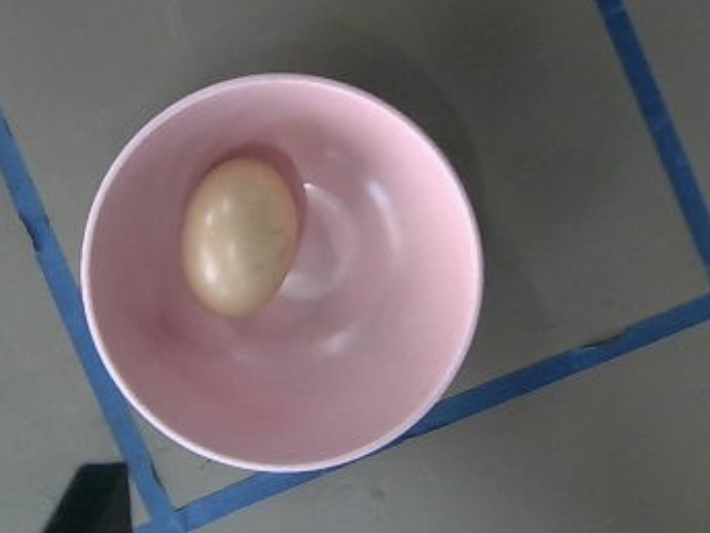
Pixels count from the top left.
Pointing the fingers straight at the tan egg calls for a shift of 5cm to the left and 0cm up.
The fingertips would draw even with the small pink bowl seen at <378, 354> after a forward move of 19cm.
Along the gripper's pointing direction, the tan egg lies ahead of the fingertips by 19cm.
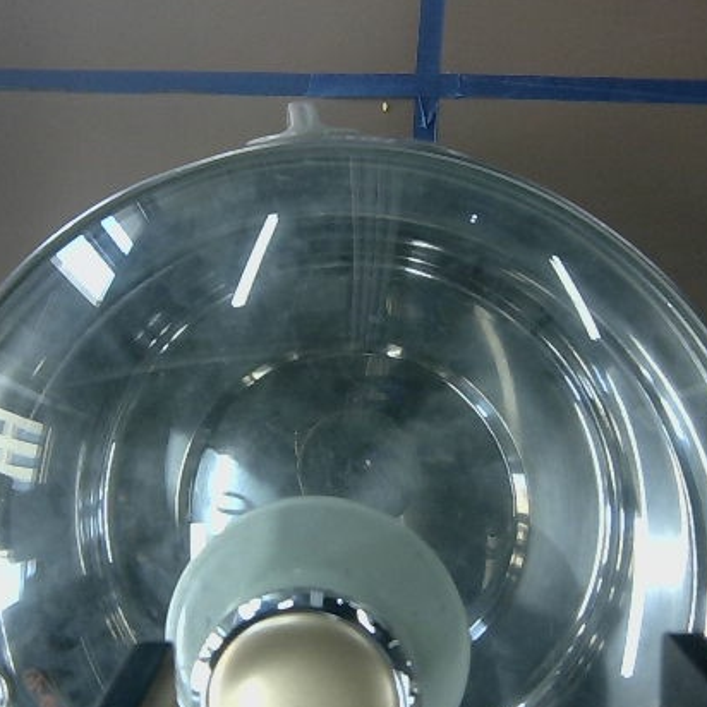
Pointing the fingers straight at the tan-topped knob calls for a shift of 2cm to the left and 0cm down.
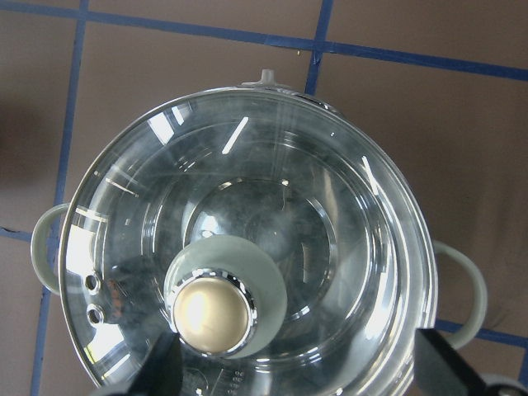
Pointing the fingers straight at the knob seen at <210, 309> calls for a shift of 4cm to the left and 0cm up.
